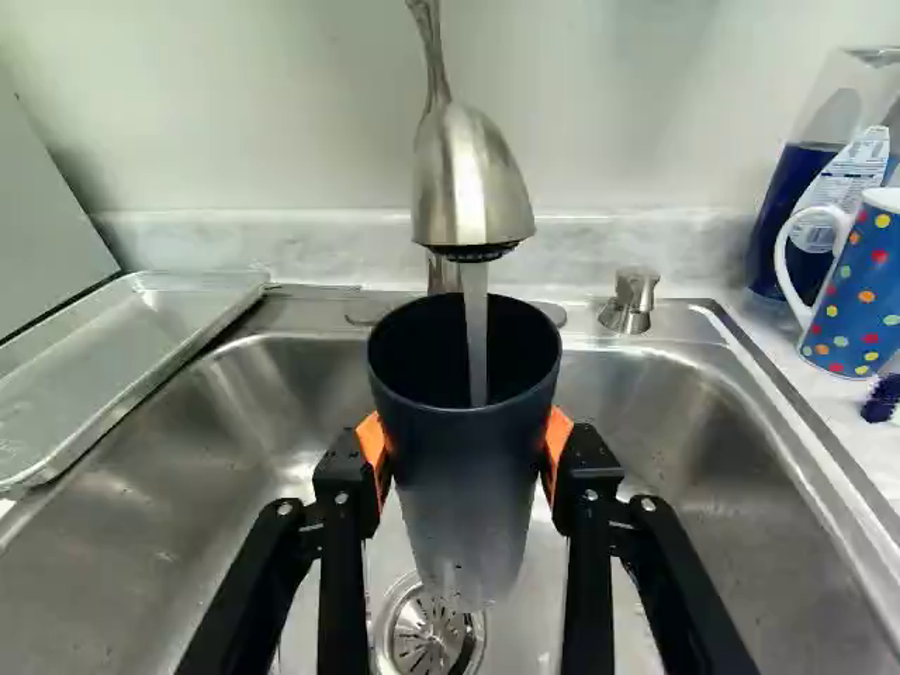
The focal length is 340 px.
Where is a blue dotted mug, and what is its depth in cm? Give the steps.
Pixel: (851, 326)
Endpoints: (836, 207), (836, 374)
Apparent size = 374 - 207 = 167 px
Actual size ≈ 14.8 cm
Distance from the camera = focal length * actual size / apparent size = 340 * 14.8 / 167 = 30.1 cm
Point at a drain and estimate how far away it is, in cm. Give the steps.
Pixel: (423, 639)
Endpoints: (376, 623), (484, 623)
Apparent size = 484 - 376 = 108 px
Actual size ≈ 11.4 cm
Distance from the camera = focal length * actual size / apparent size = 340 * 11.4 / 108 = 35.9 cm
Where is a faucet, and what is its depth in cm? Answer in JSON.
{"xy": [626, 310], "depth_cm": 36.5}
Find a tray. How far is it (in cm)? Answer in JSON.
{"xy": [79, 369], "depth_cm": 35.6}
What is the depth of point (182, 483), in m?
0.332
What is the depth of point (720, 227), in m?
0.393
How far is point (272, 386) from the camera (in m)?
0.413
